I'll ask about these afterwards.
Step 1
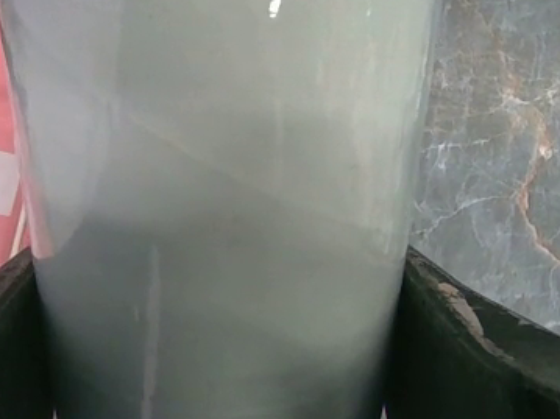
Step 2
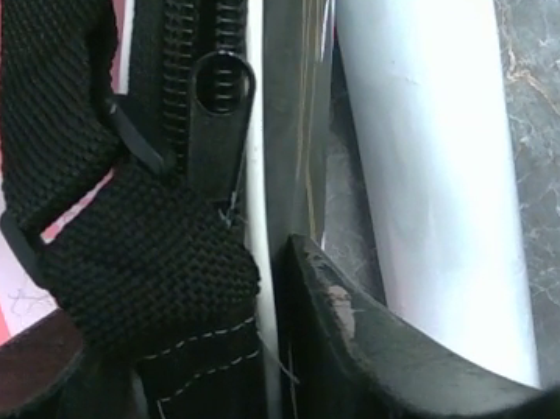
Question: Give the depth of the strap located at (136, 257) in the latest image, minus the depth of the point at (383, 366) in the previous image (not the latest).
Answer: -29 mm

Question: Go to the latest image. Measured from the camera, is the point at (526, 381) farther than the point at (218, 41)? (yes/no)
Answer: yes

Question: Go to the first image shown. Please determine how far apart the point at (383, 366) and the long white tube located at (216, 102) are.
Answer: around 62 mm

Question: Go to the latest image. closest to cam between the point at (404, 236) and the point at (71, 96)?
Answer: the point at (71, 96)

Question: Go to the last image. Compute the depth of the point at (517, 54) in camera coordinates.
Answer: around 330 mm

